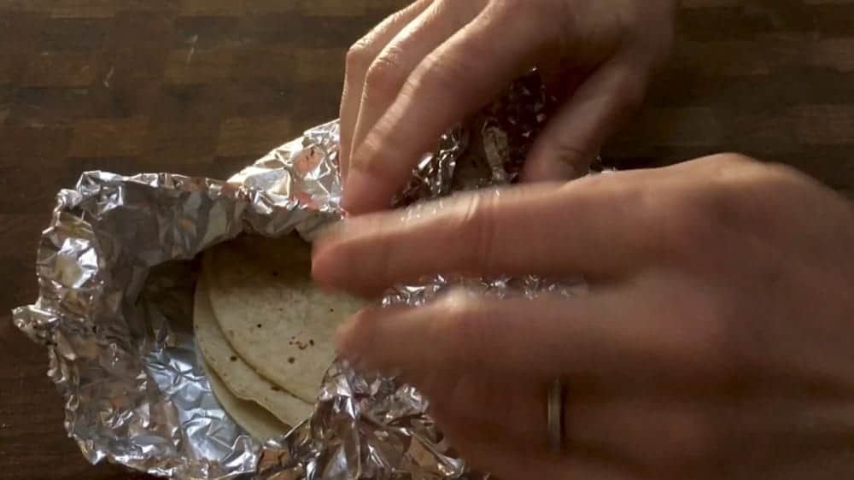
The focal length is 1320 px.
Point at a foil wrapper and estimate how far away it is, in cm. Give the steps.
Location: (154, 283)
Edges: (51, 373), (517, 172)
Apparent span = √((517 − 51)² + (373 − 172)²) = 508 px
Actual span ≈ 18.1 cm
Depth = focal length × actual span / apparent span = 1320 × 18.1 / 508 = 47.0 cm
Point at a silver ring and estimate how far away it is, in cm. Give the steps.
Location: (555, 417)
Edges: (554, 453), (556, 379)
Apparent span = √((556 − 554)² + (453 − 379)²) = 74 px
Actual span ≈ 2.0 cm
Depth = focal length × actual span / apparent span = 1320 × 2.0 / 74 = 35.7 cm
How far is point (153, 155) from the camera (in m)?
0.603
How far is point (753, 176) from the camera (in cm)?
35.0
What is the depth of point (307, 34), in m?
0.668
